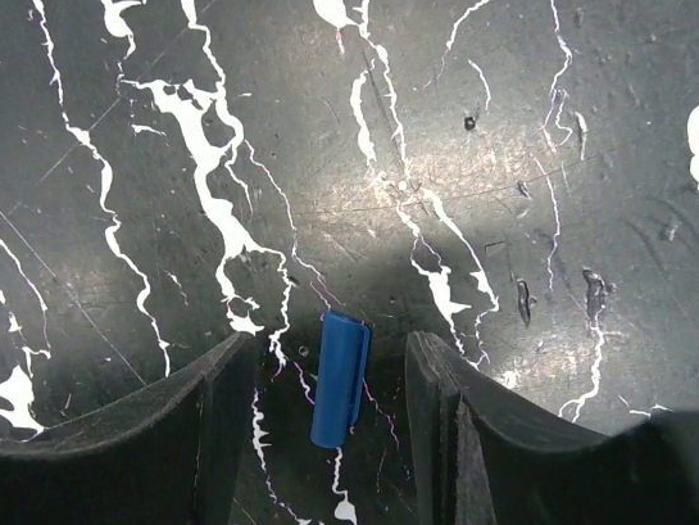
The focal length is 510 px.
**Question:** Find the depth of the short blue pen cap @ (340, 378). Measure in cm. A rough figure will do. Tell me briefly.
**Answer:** The estimated depth of the short blue pen cap @ (340, 378) from the camera is 15cm.

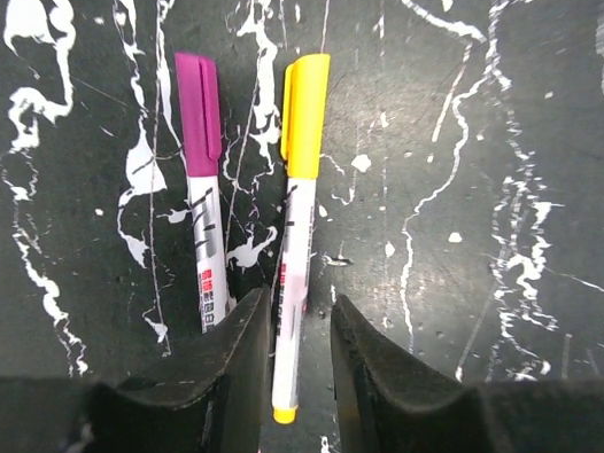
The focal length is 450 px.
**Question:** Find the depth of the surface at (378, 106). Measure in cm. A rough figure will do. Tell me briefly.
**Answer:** The estimated depth of the surface at (378, 106) from the camera is 17cm.

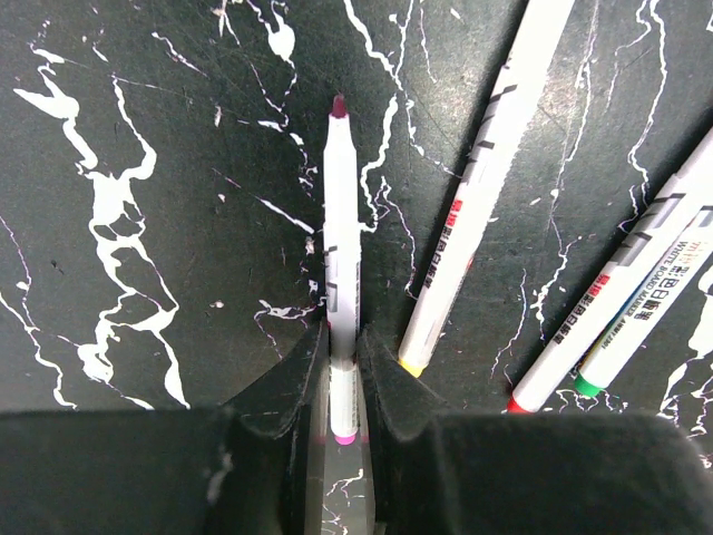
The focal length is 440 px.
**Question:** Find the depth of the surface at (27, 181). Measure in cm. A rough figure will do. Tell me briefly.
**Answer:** The estimated depth of the surface at (27, 181) from the camera is 11cm.

